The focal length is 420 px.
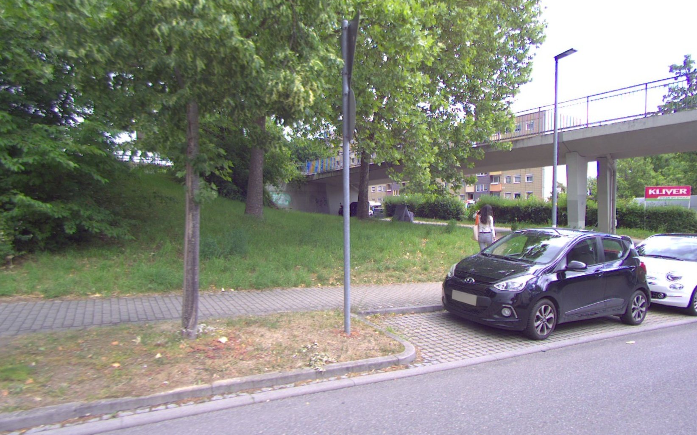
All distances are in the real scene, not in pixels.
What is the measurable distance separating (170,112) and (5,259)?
5.96 meters

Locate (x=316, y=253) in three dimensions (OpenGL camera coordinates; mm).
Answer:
(-809, -866, -10428)

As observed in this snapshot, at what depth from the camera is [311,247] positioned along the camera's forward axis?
1068 centimetres

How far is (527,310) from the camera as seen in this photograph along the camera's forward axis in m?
5.69

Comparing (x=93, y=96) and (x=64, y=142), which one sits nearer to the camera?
(x=93, y=96)

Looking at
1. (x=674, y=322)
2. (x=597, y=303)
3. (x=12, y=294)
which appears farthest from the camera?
(x=674, y=322)

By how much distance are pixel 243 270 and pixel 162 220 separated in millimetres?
4829

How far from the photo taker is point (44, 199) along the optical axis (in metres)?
8.04

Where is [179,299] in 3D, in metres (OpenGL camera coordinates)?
(-2.56, -1.19, -6.26)

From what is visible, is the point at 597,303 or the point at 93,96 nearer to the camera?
the point at 93,96

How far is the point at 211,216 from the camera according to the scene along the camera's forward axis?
13125 millimetres

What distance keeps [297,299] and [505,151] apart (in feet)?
54.2

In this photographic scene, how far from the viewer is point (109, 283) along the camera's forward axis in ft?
22.2

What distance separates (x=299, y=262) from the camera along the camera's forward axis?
924cm

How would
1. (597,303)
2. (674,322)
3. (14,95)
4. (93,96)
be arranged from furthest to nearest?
(14,95)
(674,322)
(597,303)
(93,96)

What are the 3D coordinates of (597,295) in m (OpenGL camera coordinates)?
(3.83, -1.16, -6.45)

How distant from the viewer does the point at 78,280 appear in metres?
6.70

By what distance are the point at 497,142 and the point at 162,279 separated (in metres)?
14.0

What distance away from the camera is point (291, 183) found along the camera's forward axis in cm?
3315

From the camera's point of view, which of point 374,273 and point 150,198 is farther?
point 150,198

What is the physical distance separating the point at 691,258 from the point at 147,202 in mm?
12708

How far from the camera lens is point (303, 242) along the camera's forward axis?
1097 centimetres

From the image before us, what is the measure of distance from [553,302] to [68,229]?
32.0ft
